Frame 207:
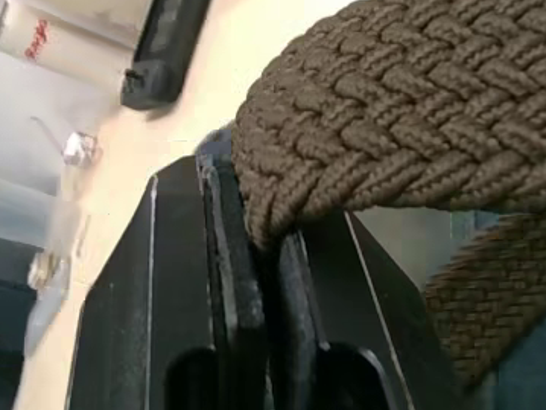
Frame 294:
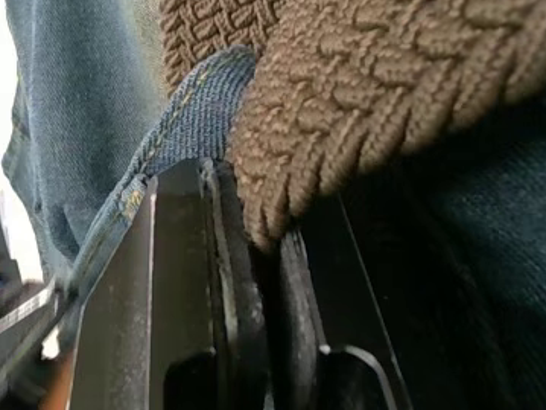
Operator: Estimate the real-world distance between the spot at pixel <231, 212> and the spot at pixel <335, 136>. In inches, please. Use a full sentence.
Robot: Going straight from the spot at pixel <231, 212> to the spot at pixel <335, 136> covers 0.6 inches.
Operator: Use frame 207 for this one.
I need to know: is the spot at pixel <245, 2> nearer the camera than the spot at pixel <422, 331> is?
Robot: no
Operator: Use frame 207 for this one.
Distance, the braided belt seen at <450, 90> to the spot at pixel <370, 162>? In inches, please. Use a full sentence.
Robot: Going straight from the braided belt seen at <450, 90> to the spot at pixel <370, 162> covers 0.5 inches.
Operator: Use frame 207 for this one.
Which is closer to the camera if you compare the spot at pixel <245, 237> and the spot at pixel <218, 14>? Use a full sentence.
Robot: Of the spot at pixel <245, 237> and the spot at pixel <218, 14>, nearest the camera position is the spot at pixel <245, 237>.
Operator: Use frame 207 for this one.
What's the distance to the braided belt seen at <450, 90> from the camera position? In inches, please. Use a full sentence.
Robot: The range from the camera to the braided belt seen at <450, 90> is 2.6 inches.
